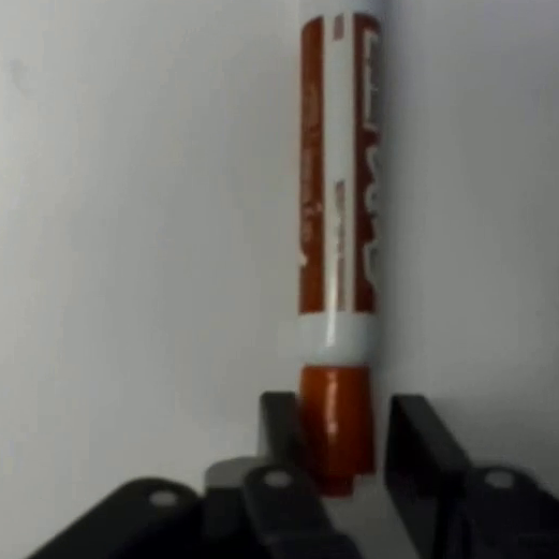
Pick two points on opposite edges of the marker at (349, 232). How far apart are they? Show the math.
Physical size ≈ 1.6 cm
Endpoints: (300, 232), (377, 232)
Size in pixels = 377 − 300 = 77 px
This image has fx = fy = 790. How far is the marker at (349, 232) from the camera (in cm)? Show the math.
Distance = focal length × physical size / size in pixels = 790 × 1.6 / 77 = 16.4 cm
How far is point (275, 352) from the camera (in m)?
0.180
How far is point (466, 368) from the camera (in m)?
0.183
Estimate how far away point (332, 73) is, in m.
0.168
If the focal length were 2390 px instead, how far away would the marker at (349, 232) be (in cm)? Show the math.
Distance = focal length × physical size / size in pixels = 2390 × 1.6 / 77 = 49.7 cm
